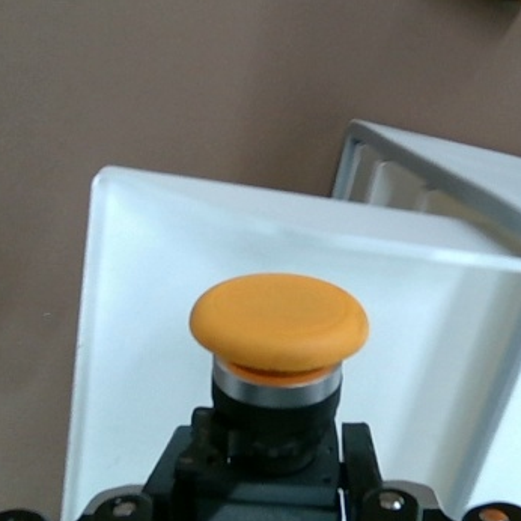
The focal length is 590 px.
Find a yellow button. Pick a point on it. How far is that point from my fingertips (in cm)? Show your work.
Where the fingertips would meet: pixel (271, 454), depth ≈ 16.4 cm
Yellow button: pixel (264, 322), depth ≈ 12.3 cm
Forward = object depth - fingertip depth = 12.3 - 16.4 = -4.1 cm
Right of the fingertips ≈ 0.1 cm
Down from the fingertips ≈ -4.3 cm
Distance = sqrt(forward^2 + right^2 + down^2) = sqrt((-4.1)^2 + 0.1^2 + (-4.3)^2) = 5.9 cm
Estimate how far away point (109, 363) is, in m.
0.258
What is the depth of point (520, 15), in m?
0.462
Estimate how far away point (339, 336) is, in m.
0.123
